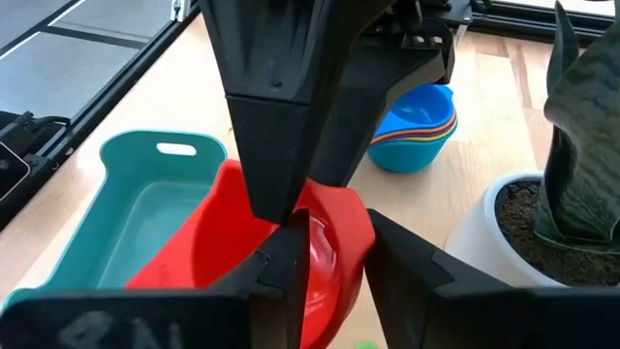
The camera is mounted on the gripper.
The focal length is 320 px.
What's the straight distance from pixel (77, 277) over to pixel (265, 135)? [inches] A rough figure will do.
9 in
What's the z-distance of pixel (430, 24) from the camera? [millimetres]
129 mm
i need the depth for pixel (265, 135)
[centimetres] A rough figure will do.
8 cm
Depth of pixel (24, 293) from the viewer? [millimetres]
183 mm
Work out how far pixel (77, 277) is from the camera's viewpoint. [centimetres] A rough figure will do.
22 cm
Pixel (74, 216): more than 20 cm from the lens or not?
yes
